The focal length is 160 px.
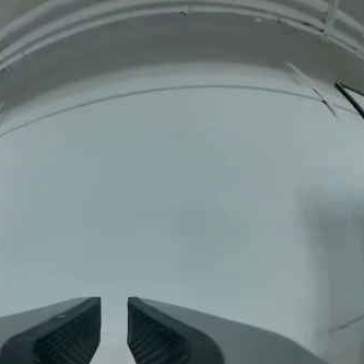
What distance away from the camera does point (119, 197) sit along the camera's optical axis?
1.706ft

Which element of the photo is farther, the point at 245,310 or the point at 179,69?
the point at 179,69

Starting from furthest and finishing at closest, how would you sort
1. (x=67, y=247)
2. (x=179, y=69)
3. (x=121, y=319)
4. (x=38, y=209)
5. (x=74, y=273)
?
(x=179, y=69), (x=38, y=209), (x=67, y=247), (x=74, y=273), (x=121, y=319)

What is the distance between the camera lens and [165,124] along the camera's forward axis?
73.6 centimetres

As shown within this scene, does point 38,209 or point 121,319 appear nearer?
point 121,319

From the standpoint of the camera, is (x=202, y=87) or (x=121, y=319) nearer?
(x=121, y=319)

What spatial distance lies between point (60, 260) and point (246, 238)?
574mm

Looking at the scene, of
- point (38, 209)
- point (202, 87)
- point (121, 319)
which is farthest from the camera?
point (202, 87)

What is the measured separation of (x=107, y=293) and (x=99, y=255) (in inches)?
4.59

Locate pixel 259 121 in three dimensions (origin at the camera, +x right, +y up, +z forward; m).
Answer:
(0.361, 0.274, 0.787)

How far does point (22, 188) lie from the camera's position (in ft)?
1.680

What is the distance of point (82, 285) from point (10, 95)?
2261 millimetres

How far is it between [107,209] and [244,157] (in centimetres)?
52.3

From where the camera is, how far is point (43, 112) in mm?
854

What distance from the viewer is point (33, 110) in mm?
887

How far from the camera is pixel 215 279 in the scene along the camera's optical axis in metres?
0.411

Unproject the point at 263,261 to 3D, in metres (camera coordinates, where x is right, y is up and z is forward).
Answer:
(0.242, -0.209, 0.450)

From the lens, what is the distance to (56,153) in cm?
63.1

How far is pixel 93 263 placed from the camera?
391 mm

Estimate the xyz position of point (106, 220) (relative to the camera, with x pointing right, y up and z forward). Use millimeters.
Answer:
(-231, -117, 470)

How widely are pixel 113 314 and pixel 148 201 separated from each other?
1.159 ft

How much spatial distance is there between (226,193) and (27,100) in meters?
1.777

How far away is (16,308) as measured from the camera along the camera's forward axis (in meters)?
0.249
